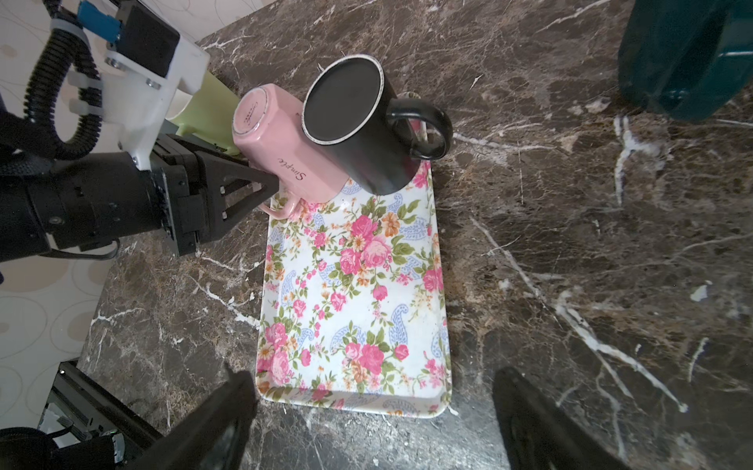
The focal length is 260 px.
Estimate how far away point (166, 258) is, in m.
0.456
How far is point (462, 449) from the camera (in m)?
0.202
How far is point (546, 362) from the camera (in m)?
0.193
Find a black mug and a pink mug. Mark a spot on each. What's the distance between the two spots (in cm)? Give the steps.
Black mug: at (357, 116), depth ≈ 20.2 cm
Pink mug: at (275, 145), depth ≈ 23.9 cm
Difference across the image ≈ 7.7 cm
Depth difference = 23.9 - 20.2 = 3.7 cm
Straight-line distance = √(difference across the image² + depth difference²) = √(7.7² + 3.7²) = 8.5 cm
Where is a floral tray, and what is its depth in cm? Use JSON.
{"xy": [354, 348], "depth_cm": 25.8}
